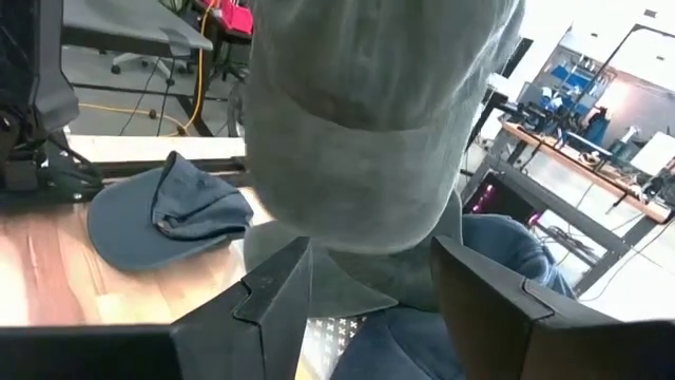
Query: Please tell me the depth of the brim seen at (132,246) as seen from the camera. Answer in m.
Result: 0.446 m.
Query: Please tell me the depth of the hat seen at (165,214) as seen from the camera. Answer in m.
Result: 0.509 m.
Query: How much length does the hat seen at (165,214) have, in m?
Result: 0.217 m.
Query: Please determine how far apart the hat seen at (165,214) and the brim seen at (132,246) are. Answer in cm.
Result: 7.4 cm.
